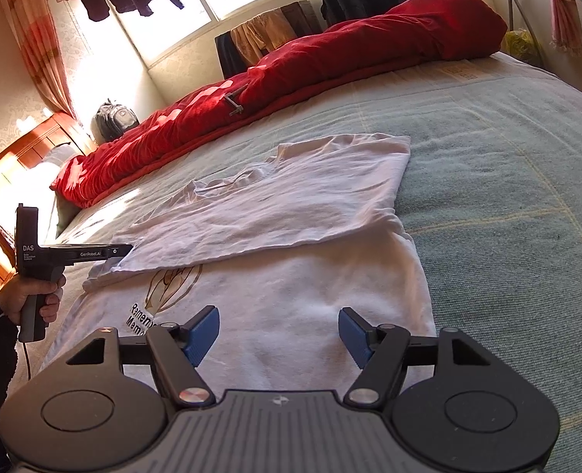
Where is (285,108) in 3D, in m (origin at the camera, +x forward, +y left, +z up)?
(0.652, 0.011, 0.311)

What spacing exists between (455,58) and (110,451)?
0.79 metres

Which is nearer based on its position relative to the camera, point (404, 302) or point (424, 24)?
point (404, 302)

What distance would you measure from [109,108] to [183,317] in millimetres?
2071

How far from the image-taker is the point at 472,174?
8.66 inches

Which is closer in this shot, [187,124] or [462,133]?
[462,133]

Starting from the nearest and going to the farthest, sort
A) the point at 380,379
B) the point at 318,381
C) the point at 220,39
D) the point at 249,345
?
1. the point at 380,379
2. the point at 318,381
3. the point at 249,345
4. the point at 220,39

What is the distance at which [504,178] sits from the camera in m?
0.20

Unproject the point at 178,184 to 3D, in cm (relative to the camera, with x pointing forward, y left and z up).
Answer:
(56.5, 23.5, 11.2)

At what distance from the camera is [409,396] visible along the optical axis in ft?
0.17

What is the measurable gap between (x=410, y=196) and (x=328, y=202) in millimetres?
72

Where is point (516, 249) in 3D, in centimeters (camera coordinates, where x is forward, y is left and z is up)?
(15.0, -15.3, -0.7)

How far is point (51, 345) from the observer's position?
287 millimetres

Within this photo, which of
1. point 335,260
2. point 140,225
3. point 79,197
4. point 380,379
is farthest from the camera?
point 79,197

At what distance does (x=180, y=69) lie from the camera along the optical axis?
215.1cm

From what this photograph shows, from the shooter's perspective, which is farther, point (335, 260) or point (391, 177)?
point (391, 177)

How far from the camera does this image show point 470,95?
1.144ft

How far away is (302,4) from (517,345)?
6.283 feet

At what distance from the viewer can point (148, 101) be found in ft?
7.10

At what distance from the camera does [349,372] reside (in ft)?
0.46

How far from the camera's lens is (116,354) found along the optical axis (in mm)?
63

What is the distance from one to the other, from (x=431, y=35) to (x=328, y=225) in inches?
23.95

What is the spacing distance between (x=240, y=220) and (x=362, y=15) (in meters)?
1.28
